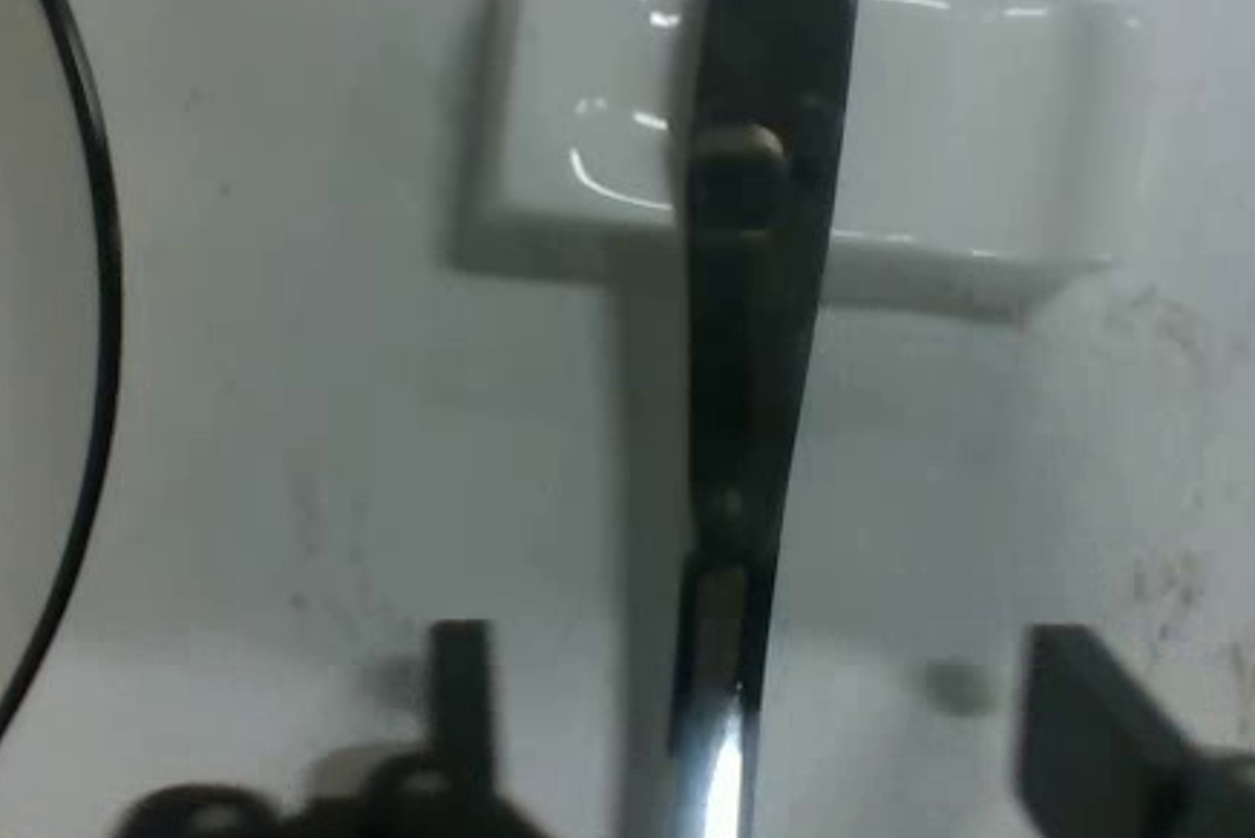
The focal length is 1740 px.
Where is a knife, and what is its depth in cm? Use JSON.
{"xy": [764, 136], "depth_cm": 18.6}
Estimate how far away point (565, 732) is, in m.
0.206
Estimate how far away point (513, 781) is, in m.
0.206
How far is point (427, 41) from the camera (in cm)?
20.5
